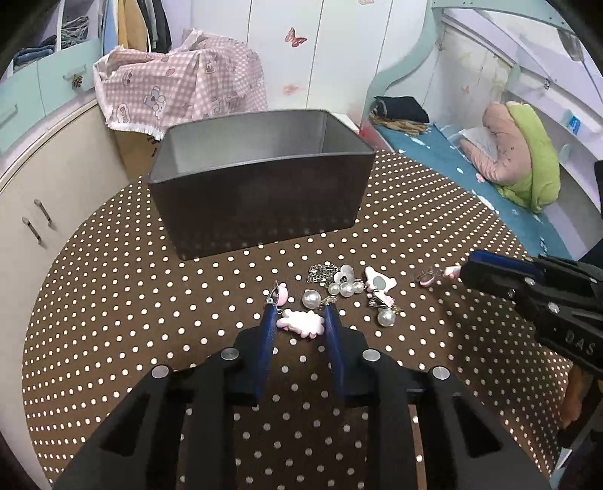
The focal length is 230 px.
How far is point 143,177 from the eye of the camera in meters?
0.219

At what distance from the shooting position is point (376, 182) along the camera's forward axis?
0.241m

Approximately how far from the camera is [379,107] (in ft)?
3.686

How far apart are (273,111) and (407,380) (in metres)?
0.213

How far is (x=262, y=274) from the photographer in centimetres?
15.5

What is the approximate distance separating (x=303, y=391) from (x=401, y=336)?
0.233 feet

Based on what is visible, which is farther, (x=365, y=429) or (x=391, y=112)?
(x=391, y=112)

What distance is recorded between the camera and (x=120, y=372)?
0.097 m

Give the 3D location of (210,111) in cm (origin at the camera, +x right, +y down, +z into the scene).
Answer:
(-29.7, -45.6, 60.9)

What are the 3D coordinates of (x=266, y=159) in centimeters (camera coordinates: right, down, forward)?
(-2.0, -5.0, 11.9)

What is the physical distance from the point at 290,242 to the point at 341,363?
4.37 inches

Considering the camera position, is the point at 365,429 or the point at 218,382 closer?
the point at 218,382

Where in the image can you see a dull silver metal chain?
(320, 272)

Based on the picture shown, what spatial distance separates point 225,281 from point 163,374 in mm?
89

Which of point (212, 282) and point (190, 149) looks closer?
point (212, 282)

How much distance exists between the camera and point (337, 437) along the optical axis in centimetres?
9.4

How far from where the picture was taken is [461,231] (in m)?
0.208

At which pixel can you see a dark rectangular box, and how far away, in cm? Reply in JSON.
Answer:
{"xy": [260, 204], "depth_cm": 14.0}

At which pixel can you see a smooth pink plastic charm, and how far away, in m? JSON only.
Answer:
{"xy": [302, 321], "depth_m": 0.127}

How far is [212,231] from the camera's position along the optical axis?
0.145m
